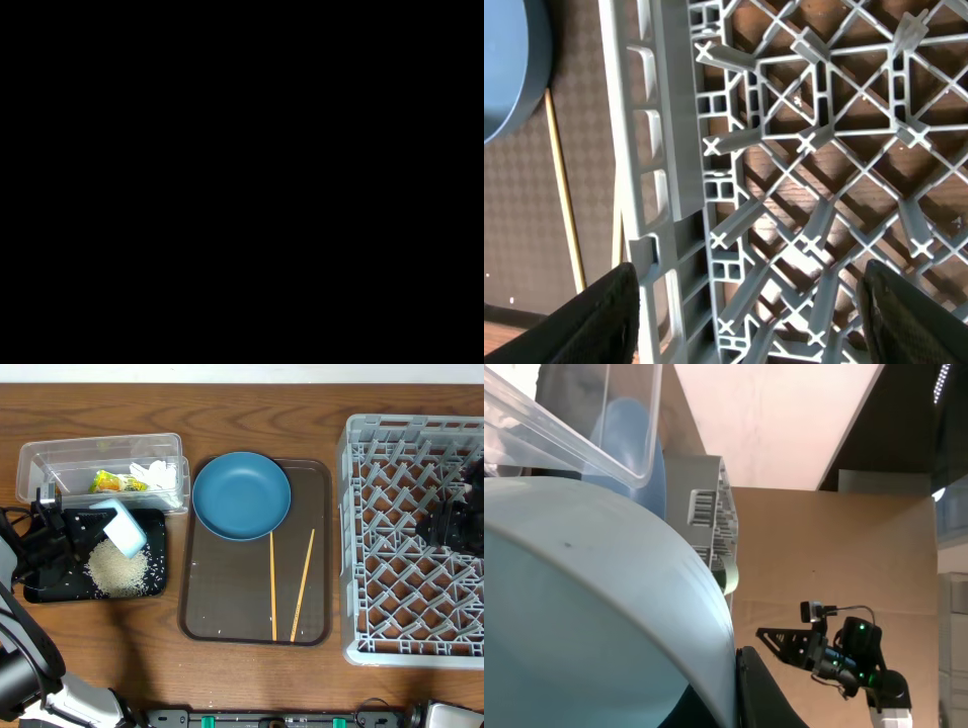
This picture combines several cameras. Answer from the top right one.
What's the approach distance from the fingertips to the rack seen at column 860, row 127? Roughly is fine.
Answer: 17 centimeters.
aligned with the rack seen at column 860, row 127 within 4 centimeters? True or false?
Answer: False.
